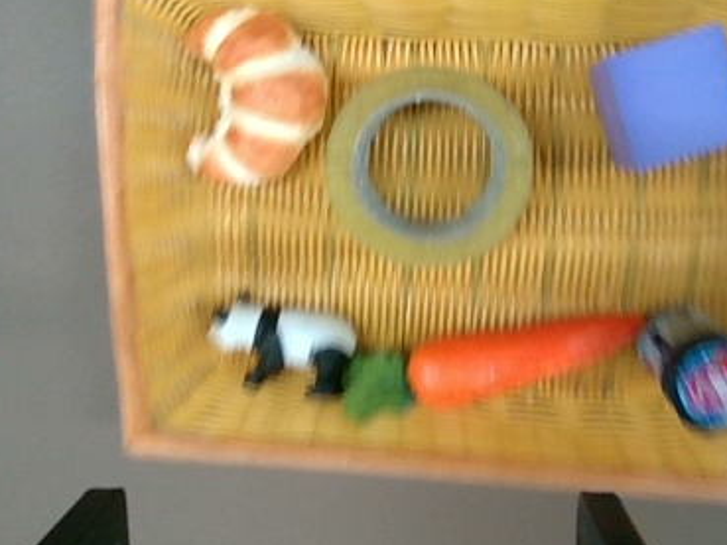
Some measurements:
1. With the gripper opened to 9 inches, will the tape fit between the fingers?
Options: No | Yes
Yes
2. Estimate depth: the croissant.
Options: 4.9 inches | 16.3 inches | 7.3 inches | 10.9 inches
16.3 inches
